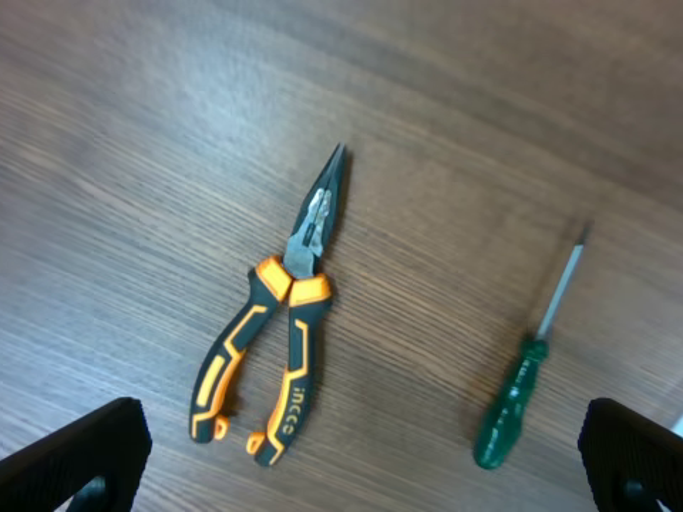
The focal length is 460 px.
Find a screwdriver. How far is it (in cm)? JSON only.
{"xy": [501, 428], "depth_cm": 23.6}
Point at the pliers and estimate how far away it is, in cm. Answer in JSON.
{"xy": [276, 278], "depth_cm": 22.2}
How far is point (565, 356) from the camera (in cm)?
24.5
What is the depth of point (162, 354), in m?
0.25
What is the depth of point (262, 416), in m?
0.25
